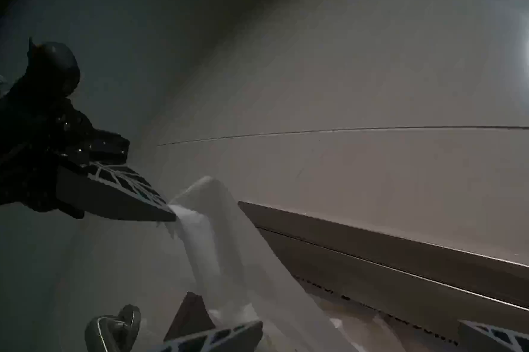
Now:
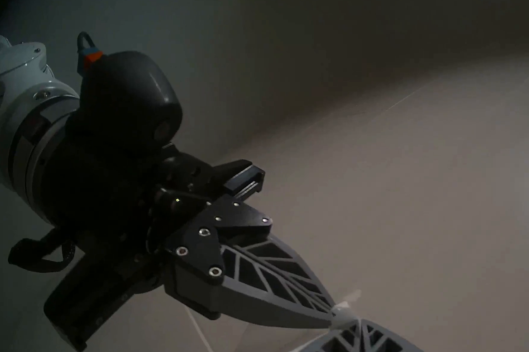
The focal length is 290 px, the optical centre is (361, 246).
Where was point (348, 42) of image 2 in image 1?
out of view
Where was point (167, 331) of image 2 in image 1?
[259, 152]
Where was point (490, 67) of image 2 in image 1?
out of view
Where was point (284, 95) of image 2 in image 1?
[228, 1]
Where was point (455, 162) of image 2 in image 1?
out of view
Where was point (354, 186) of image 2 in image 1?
[356, 22]
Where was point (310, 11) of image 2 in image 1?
out of view
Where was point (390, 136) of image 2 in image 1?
out of view
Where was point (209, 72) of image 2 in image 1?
[154, 1]
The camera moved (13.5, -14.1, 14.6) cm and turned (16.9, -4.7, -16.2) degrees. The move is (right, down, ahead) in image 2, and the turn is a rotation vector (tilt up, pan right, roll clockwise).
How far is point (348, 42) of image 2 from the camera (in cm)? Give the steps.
Same point in image 1: out of view, so can't triangulate
Depth ~ 130.7 cm
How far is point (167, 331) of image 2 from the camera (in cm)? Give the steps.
Same point in image 1: (259, 152)
Lens distortion: too large to triangulate
Depth ~ 31.1 cm
